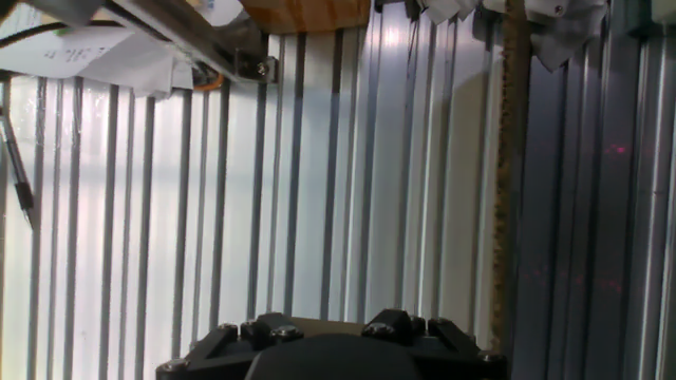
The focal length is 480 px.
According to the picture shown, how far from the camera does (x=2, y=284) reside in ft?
1.729

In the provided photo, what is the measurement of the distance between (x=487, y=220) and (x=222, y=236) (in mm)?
287

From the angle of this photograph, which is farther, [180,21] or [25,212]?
[25,212]

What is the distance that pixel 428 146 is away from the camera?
1.686 feet

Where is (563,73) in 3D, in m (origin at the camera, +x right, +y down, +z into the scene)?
(0.235, -0.119, 0.508)

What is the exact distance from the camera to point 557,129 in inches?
20.05

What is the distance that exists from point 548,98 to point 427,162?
14.4cm

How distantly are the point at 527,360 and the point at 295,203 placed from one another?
0.302m

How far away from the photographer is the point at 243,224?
1.706 feet

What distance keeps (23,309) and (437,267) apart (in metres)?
0.457

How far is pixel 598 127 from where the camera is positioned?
50.8cm

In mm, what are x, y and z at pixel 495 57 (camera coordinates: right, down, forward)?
(164, -136, 508)

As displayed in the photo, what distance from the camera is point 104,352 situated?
52.6 centimetres

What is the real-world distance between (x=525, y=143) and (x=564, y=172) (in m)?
0.052

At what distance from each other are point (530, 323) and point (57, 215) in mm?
526

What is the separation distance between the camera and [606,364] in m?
0.514

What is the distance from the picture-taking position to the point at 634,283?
0.511 m

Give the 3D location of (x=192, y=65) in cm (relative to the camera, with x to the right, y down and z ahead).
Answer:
(-13.6, -11.0, 43.9)

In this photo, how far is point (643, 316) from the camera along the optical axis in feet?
1.678

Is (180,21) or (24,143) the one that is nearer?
(180,21)

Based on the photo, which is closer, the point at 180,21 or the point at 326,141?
the point at 180,21
